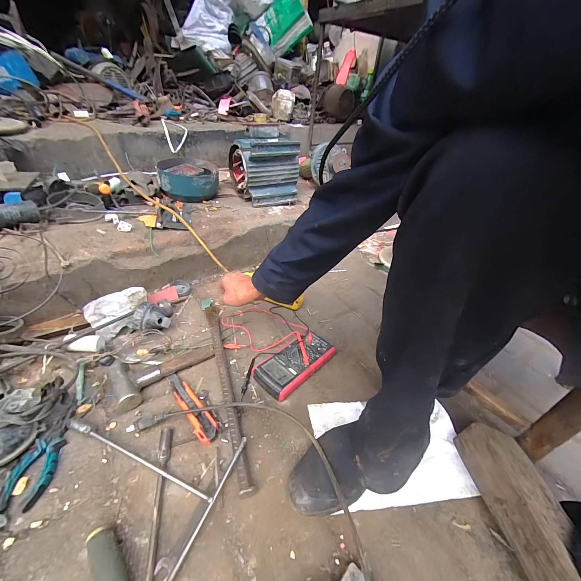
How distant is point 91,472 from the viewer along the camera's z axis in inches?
17.02

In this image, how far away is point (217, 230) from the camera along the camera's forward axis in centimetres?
85.9

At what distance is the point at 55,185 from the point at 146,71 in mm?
1845

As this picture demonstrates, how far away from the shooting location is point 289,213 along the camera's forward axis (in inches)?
39.55

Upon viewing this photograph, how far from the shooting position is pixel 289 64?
5.495ft

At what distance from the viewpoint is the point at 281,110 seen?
147.8 centimetres

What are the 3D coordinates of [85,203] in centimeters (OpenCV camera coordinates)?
(-61.4, -26.0, 83.3)

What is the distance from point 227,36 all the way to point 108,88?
33.39 inches

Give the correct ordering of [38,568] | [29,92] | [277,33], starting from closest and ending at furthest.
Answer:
1. [38,568]
2. [29,92]
3. [277,33]

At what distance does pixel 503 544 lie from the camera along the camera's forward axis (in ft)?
1.349

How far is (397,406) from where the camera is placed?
276 millimetres

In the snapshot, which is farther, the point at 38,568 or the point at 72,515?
the point at 72,515

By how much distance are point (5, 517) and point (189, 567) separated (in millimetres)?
260

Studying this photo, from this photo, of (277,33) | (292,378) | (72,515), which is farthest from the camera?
(277,33)

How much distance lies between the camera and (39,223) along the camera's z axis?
697mm

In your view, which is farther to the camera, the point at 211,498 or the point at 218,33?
the point at 218,33

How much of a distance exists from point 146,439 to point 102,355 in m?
0.215

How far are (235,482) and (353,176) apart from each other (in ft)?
1.546

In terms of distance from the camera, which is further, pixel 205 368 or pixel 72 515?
pixel 205 368

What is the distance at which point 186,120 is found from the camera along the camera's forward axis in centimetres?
126.7

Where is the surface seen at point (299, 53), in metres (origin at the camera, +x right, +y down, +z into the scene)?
(0.060, -1.501, 1.763)

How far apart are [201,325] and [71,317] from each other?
0.307m

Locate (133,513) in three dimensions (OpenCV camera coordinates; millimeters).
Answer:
(-221, 315, 393)
